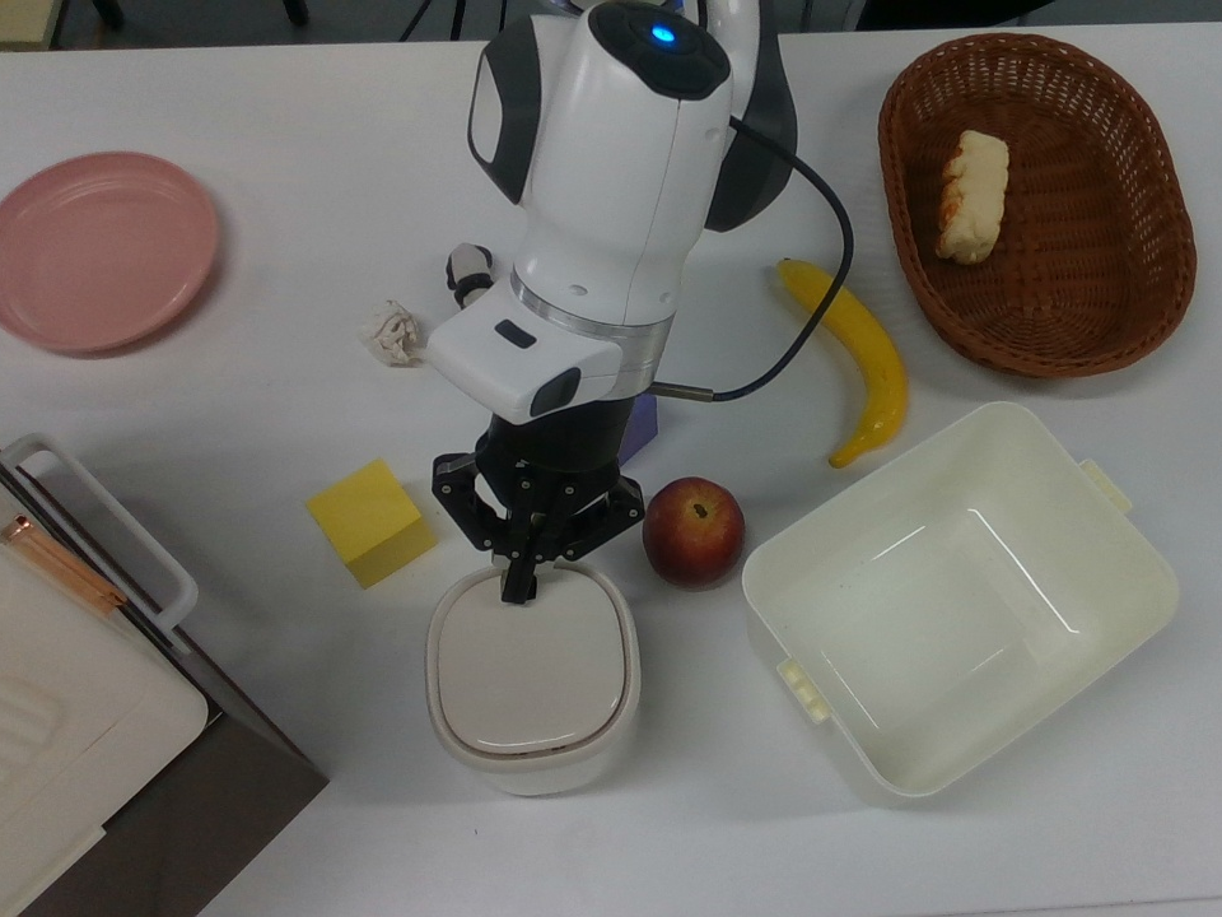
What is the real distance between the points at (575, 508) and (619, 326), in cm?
15.1
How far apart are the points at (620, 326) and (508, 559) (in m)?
0.195
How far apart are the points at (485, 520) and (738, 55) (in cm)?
30.5
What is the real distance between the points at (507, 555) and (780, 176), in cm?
27.5
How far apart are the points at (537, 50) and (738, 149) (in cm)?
11.9
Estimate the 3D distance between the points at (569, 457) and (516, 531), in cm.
7.9
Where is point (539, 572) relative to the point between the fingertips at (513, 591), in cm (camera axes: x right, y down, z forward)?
1.9, -1.4, -1.7
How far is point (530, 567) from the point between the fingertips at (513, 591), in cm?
3.5
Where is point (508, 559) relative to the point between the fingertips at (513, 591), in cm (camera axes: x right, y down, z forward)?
0.3, -2.3, -3.5
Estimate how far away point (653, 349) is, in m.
0.586
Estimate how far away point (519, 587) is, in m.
0.709
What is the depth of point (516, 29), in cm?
58.4
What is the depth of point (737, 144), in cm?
61.3
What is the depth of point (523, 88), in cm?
55.2
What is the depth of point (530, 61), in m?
0.560
